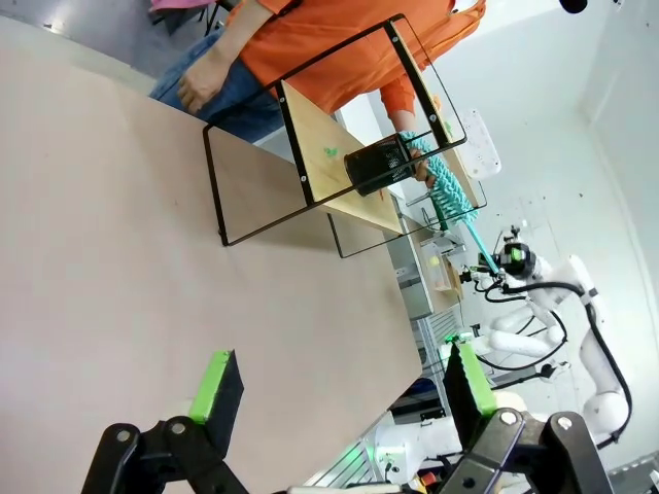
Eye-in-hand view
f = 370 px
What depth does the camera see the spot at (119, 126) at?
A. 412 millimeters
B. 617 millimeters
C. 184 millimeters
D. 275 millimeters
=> A
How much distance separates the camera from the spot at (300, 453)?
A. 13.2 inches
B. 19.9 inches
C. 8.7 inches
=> B
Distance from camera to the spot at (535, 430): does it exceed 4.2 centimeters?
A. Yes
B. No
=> A
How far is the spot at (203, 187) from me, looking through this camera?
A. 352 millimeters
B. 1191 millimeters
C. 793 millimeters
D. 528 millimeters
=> D
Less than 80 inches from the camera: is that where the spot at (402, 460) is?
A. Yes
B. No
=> A
